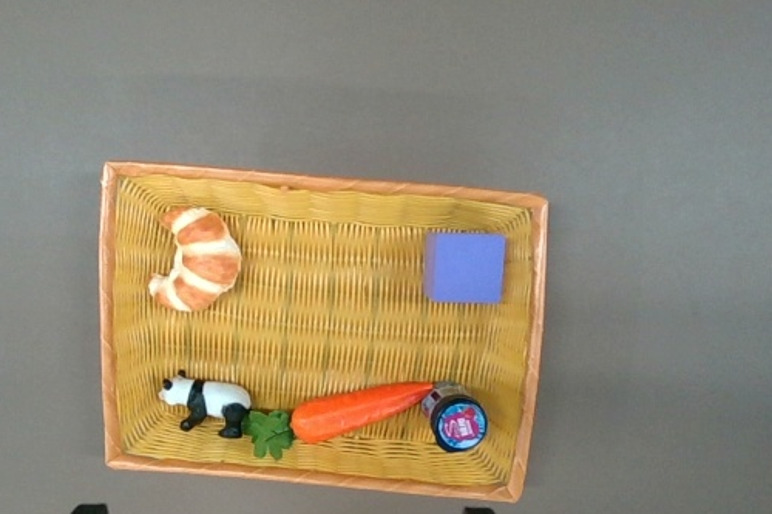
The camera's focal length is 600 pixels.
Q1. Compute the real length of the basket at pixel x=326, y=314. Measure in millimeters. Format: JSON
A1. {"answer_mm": 397}

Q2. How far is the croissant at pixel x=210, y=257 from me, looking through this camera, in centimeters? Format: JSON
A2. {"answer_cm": 54.5}

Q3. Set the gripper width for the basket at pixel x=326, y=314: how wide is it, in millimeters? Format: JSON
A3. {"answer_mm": 279}

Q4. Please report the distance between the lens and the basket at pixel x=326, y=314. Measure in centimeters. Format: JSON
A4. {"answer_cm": 59.8}

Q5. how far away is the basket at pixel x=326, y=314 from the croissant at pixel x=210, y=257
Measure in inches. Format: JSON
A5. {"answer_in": 5.1}

